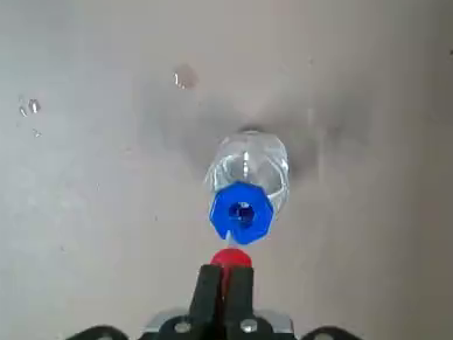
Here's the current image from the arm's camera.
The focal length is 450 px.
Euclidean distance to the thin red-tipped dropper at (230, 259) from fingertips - 0.9 centimetres
